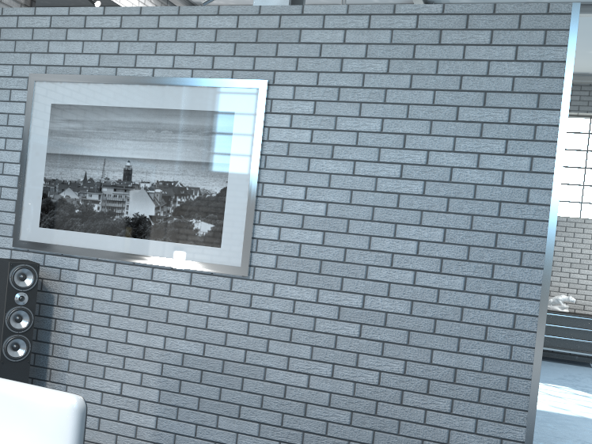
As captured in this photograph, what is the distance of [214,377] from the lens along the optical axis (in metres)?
3.64

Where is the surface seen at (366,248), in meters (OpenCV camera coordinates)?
(0.34, 0.13, 3.42)

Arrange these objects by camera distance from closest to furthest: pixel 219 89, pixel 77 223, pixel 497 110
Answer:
1. pixel 497 110
2. pixel 219 89
3. pixel 77 223

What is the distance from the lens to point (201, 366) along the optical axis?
12.0 feet

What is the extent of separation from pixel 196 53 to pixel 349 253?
1359 millimetres

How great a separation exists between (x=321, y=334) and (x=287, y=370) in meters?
0.26

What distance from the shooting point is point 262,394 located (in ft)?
11.7

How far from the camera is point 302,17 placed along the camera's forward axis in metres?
3.59

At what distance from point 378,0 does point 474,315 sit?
211 inches

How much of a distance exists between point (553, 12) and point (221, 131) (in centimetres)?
170

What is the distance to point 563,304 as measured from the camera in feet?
31.4

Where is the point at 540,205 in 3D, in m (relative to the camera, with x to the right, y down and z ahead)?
(1.11, -0.07, 3.17)

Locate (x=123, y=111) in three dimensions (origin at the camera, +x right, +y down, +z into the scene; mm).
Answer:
(-945, -603, 3889)

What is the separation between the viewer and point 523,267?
10.4 ft

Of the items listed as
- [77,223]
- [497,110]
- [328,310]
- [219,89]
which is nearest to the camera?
[497,110]

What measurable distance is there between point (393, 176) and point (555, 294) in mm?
7405

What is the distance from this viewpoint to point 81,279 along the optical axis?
155 inches

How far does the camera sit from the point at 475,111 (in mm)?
3284

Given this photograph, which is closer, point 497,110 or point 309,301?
point 497,110

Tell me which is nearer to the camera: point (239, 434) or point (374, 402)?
point (374, 402)

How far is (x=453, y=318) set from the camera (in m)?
3.26

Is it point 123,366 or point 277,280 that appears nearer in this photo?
point 277,280

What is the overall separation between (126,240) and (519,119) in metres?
2.13
